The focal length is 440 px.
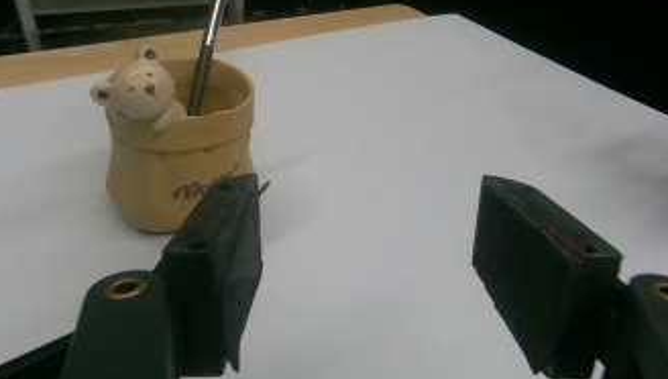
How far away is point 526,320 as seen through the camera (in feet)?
0.27

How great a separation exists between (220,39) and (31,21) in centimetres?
124.5

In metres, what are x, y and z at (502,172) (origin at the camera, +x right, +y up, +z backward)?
(0.140, 0.014, -0.370)

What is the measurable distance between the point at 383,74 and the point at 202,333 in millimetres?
432

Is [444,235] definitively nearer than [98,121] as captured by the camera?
Yes

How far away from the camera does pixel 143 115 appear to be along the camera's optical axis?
0.651 ft

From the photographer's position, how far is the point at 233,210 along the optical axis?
0.273 feet

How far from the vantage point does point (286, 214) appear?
0.29 meters

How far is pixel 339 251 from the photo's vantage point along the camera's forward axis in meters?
0.27

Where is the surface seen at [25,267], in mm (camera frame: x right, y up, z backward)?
(-157, -40, -220)

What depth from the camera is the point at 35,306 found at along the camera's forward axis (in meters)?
0.20

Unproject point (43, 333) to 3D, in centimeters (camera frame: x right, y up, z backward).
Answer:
(-13.1, -6.5, -19.6)

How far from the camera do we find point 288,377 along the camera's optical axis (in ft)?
0.67

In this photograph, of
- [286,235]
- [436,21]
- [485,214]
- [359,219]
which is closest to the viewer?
[485,214]

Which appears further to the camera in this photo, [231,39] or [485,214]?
[231,39]

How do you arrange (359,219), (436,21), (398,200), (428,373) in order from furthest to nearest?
(436,21), (398,200), (359,219), (428,373)

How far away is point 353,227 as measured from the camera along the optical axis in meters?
0.29

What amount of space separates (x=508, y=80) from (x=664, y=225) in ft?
0.76

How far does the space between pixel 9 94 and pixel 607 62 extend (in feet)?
2.93

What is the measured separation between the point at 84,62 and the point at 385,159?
310 millimetres

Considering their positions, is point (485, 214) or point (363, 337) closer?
point (485, 214)

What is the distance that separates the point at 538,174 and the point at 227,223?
13.98 inches

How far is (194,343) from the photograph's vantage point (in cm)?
7.3
